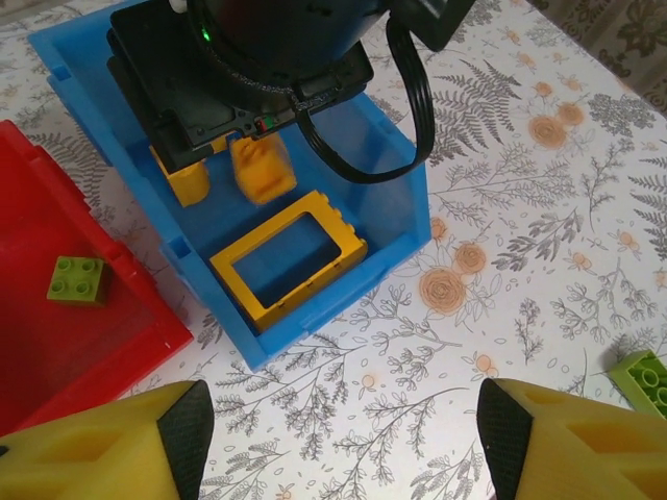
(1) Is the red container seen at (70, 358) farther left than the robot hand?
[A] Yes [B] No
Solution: A
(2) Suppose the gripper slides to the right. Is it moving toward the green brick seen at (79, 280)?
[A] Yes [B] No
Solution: B
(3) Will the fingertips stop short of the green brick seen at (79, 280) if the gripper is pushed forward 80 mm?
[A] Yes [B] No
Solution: A
